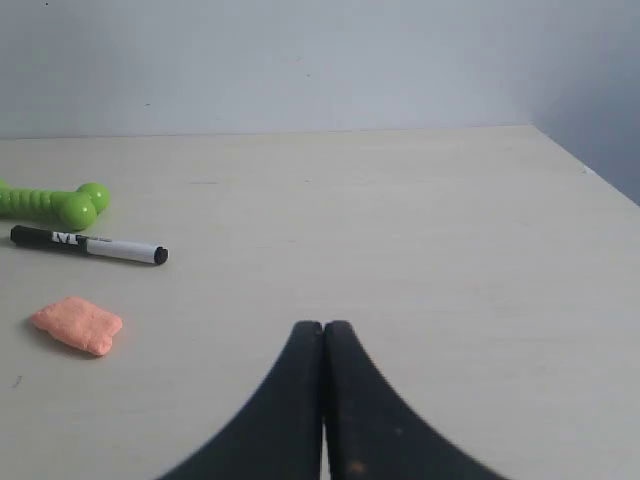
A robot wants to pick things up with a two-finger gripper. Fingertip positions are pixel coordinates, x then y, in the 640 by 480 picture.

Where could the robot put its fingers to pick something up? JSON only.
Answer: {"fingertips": [[47, 354], [109, 306]]}

